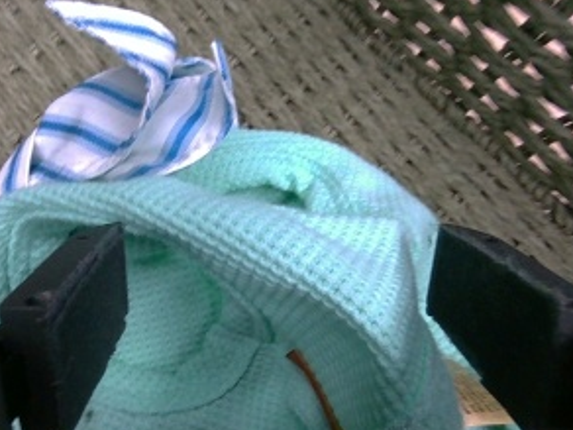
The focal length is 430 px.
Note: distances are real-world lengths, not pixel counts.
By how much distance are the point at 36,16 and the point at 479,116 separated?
17.8 centimetres

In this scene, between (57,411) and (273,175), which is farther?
(273,175)

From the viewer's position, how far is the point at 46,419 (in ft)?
0.203

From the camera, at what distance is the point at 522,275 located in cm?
7.8

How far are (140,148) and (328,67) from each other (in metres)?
0.086

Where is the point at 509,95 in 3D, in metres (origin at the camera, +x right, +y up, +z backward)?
(0.073, 0.040, -0.150)

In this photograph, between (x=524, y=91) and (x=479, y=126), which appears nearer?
(x=524, y=91)

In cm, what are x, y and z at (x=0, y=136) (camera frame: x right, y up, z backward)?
(-10.6, 2.9, -14.8)

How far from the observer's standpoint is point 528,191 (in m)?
0.169

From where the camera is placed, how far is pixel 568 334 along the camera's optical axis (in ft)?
0.226

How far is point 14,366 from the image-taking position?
0.060 metres

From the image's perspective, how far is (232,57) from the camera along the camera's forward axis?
16.9 cm

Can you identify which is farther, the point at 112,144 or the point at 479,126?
the point at 479,126

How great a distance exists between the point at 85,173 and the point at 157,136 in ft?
0.081

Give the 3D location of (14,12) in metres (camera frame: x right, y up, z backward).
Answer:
(-0.110, 0.082, -0.163)

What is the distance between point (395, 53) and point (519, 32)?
1.99 inches

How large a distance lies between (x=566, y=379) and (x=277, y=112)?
0.407ft

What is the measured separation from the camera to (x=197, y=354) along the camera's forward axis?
117 mm

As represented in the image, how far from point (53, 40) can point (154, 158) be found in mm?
82

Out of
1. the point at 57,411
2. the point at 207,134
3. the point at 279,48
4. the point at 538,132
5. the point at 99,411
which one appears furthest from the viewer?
the point at 279,48

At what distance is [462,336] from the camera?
9.3 centimetres

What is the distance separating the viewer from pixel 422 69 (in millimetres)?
171

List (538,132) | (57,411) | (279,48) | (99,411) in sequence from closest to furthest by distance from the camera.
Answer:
(57,411) < (99,411) < (538,132) < (279,48)
